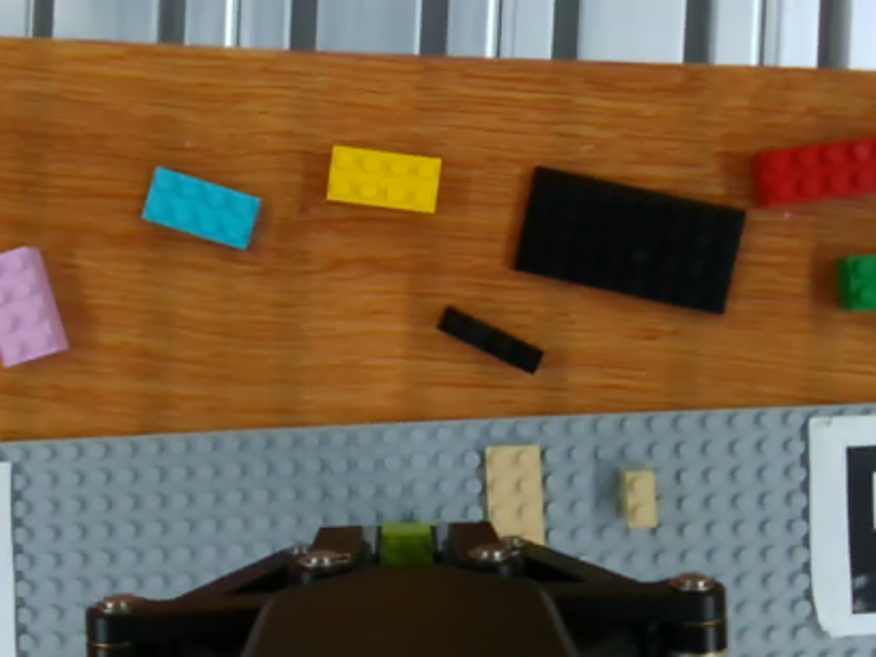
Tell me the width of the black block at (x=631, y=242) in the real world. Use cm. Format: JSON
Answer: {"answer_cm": 3.1}
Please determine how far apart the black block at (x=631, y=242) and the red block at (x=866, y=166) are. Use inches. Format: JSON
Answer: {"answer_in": 2.7}
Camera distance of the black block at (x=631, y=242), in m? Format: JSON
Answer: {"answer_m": 0.289}
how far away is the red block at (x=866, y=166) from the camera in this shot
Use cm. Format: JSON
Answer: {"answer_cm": 28.2}
